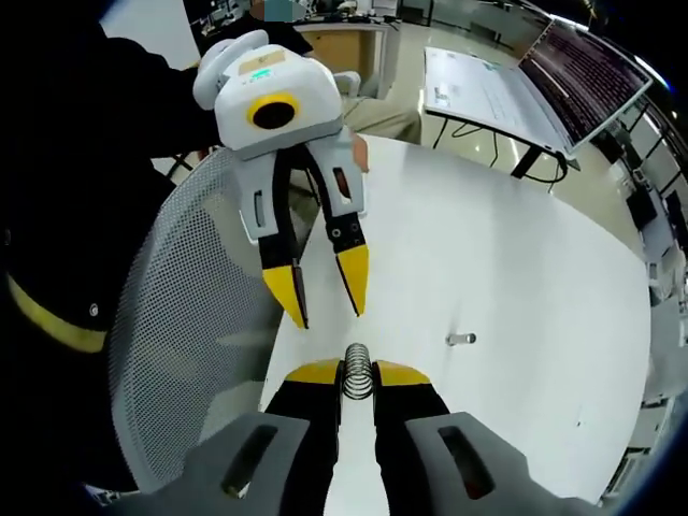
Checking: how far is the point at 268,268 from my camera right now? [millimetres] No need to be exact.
146
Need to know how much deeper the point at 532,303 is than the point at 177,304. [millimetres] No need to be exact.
94
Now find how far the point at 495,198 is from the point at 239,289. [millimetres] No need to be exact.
434
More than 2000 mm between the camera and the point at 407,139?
no
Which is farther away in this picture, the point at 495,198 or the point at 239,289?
point at 495,198
